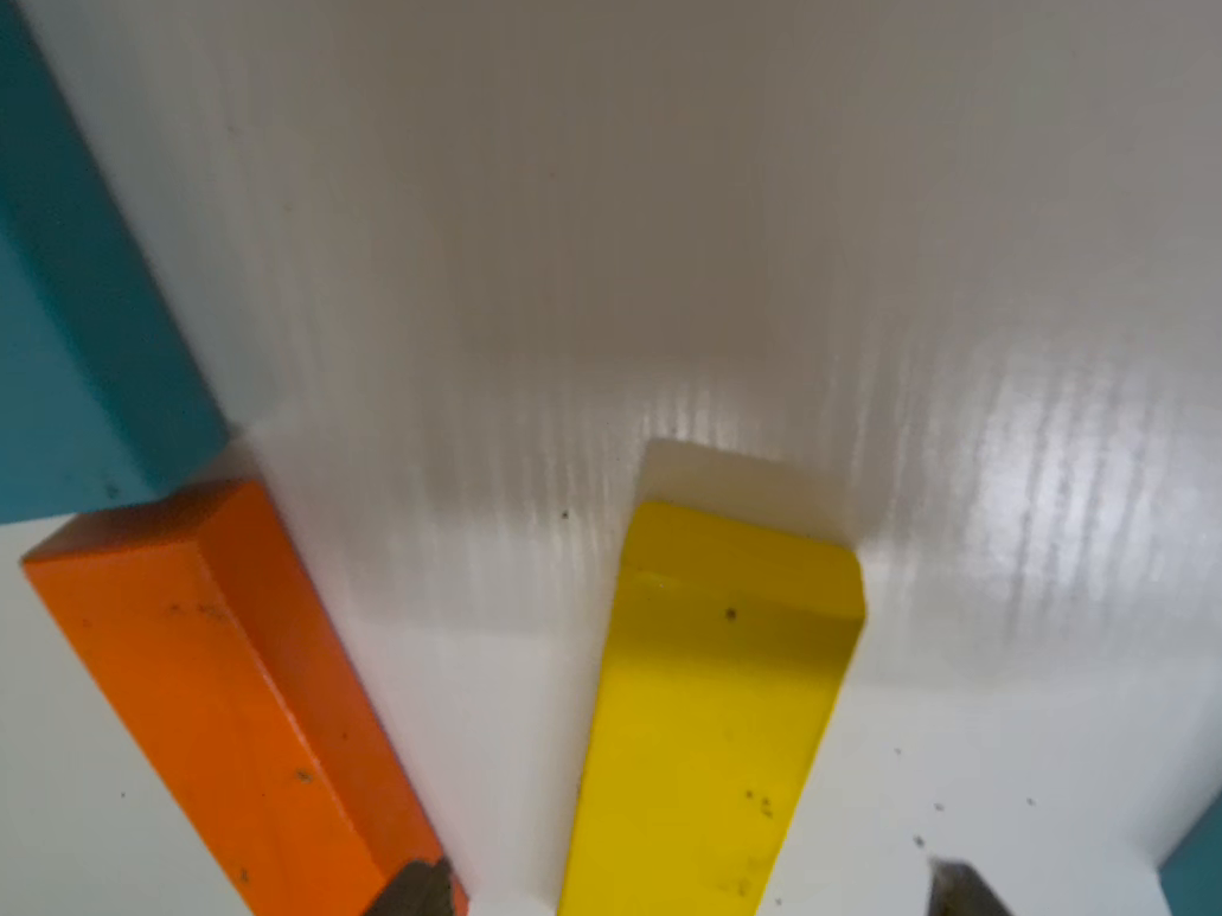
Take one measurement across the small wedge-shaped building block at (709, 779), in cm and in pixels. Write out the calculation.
Real size ≈ 2.8 cm
Endpoints: (589, 751), (796, 801)
Size in the image = √((796 - 589)² + (801 - 751)²) = 213 px
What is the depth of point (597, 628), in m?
0.115
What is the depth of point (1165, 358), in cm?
8.8
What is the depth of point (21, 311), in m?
0.084
